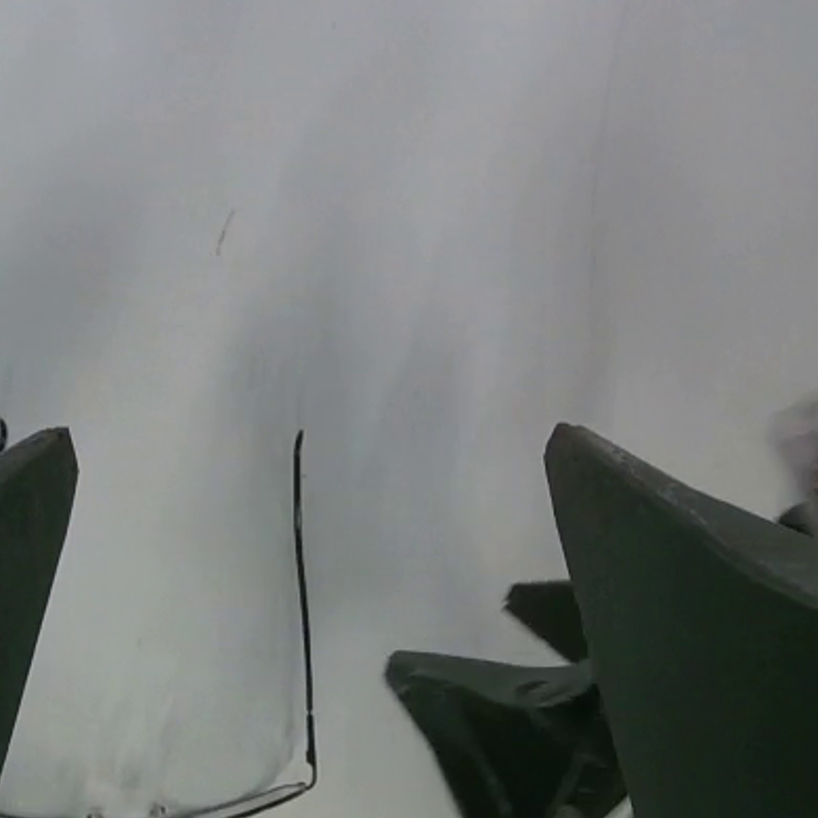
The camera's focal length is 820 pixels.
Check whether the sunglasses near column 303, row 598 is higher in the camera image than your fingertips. no
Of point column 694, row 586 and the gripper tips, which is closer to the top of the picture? the gripper tips
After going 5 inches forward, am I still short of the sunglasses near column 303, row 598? no
